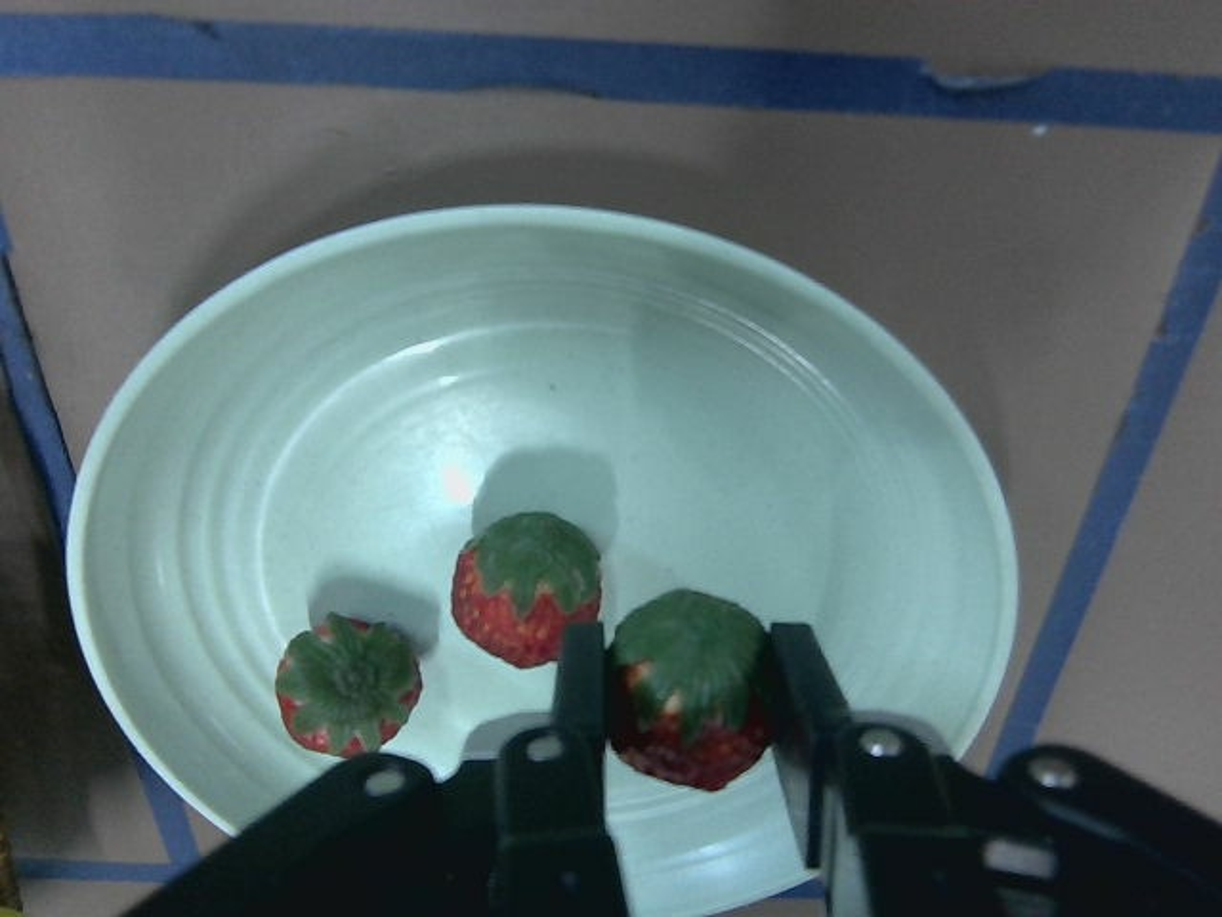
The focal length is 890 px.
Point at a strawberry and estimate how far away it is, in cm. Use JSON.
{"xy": [527, 581], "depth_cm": 17.4}
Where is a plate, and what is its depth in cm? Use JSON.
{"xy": [422, 377], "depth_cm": 17.4}
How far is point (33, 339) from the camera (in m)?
0.180
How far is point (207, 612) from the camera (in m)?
0.199
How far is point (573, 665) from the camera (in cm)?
13.7
